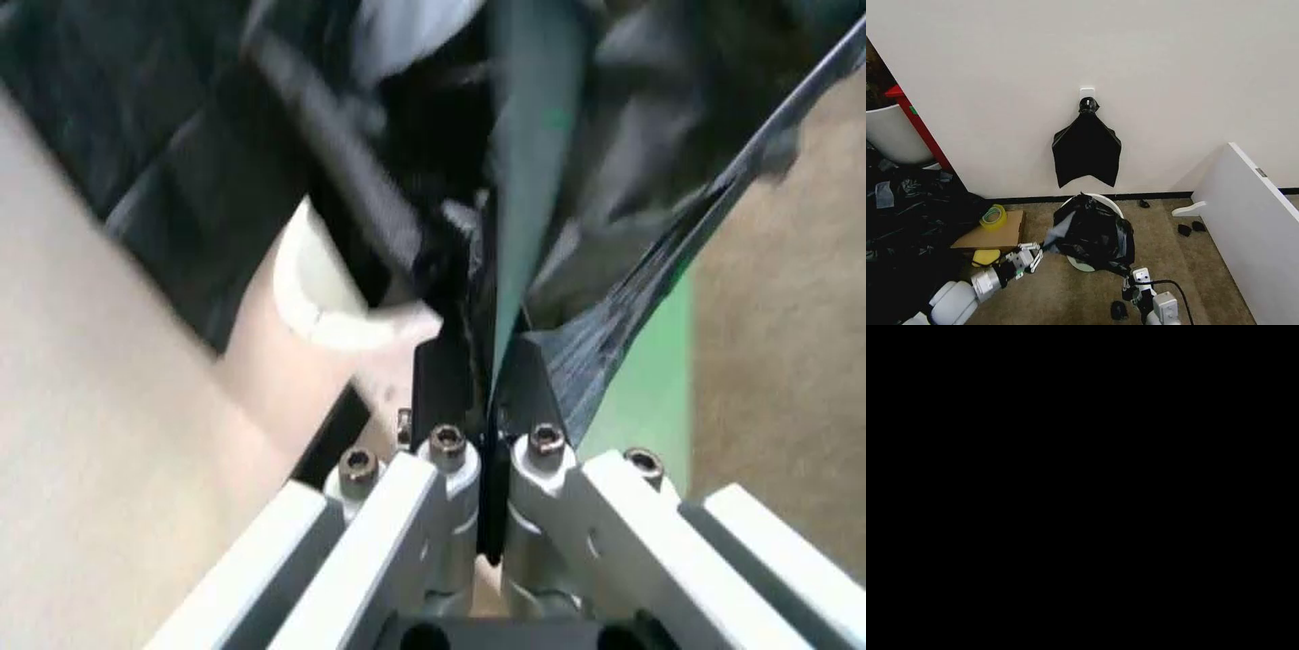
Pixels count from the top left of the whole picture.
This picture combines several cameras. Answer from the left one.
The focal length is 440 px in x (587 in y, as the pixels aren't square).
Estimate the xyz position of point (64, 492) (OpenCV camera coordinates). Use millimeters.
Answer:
(-288, 96, 342)

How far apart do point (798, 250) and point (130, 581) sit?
2.207 ft

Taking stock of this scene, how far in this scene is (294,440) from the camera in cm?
49.2

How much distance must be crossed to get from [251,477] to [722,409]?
451 millimetres

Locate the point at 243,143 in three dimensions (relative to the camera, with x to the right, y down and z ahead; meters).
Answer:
(-0.168, -0.123, 0.390)

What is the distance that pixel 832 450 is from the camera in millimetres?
328

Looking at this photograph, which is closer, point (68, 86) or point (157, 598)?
point (68, 86)

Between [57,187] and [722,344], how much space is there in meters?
0.57

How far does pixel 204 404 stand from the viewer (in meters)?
0.42

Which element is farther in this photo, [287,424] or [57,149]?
[287,424]

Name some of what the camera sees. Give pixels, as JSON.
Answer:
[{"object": "bag", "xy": [609, 326]}]

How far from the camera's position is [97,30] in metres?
0.29

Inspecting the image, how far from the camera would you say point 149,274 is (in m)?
0.33

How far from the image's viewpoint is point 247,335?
44.4 cm

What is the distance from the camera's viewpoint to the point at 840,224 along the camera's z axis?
43.6 centimetres

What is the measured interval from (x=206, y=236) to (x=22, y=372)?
146 mm

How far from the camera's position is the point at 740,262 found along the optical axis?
46.4 cm
